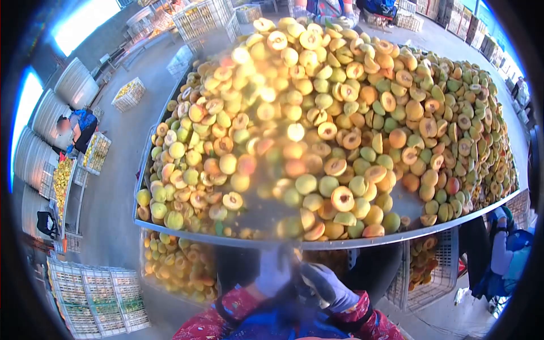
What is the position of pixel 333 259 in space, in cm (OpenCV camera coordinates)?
(21.6, 34.0, 58.4)

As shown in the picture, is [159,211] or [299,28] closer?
[299,28]

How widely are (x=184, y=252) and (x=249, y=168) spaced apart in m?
0.470

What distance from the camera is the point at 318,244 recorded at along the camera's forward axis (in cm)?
40.1

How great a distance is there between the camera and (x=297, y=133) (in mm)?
531

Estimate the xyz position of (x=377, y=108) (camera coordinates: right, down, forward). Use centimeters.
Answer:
(33.8, -21.2, 48.7)

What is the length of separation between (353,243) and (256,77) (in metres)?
0.554

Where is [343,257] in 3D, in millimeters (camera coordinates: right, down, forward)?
(256, 336, 582)

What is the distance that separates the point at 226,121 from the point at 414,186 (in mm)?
670

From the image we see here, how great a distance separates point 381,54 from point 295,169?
0.475m

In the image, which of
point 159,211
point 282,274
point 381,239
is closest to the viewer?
point 282,274

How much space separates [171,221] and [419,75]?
960 millimetres

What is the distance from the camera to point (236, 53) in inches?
17.31

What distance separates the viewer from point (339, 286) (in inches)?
10.38

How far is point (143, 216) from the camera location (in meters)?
0.543

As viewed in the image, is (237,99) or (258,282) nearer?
(258,282)

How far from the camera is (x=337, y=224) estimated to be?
1.430 ft

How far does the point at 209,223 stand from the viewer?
1.686ft

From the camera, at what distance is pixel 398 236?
1.220 ft

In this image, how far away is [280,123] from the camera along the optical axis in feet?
1.822

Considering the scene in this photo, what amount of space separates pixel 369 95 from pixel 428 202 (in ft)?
1.392

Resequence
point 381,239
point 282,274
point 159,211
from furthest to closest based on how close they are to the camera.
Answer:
point 159,211 > point 381,239 > point 282,274

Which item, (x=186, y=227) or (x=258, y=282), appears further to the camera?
(x=186, y=227)
